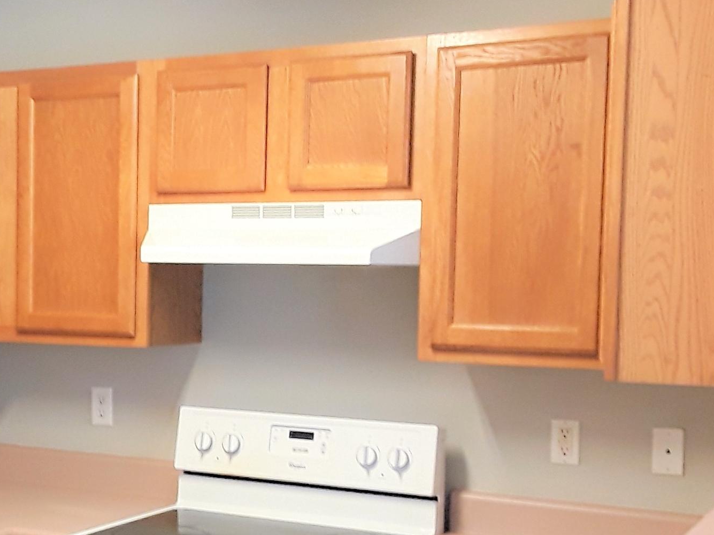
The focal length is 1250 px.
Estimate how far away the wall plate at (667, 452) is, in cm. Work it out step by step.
Endpoints: (667, 428), (667, 475)
Physical span ≈ 11.3 cm
Span in the image = 475 − 428 = 47 px
Distance = focal length × physical span / span in the image = 1250 × 11.3 / 47 = 300.5 cm
